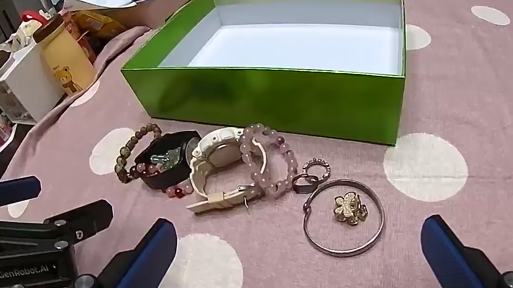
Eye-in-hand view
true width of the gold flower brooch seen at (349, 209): 2.2 centimetres
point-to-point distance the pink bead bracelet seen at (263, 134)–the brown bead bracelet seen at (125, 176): 15.2 centimetres
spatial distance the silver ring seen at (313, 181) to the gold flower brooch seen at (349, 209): 4.1 centimetres
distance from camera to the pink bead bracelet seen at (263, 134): 23.8 centimetres
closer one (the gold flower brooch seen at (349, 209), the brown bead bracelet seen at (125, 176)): the gold flower brooch
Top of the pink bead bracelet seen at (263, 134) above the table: 3.7 centimetres
